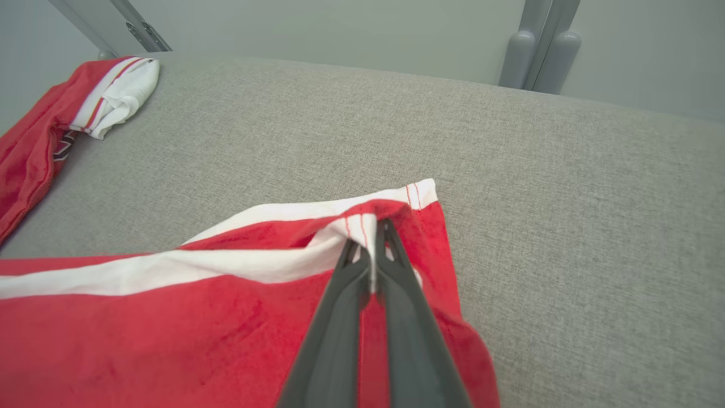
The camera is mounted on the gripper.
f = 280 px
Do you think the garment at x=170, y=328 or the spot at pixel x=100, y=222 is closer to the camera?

the garment at x=170, y=328

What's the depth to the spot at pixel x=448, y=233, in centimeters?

16.9cm

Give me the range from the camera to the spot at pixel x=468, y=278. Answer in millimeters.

154mm

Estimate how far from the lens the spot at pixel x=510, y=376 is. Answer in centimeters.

12.9cm

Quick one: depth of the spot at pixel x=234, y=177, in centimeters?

22.4cm

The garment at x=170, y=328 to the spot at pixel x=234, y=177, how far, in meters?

0.117m

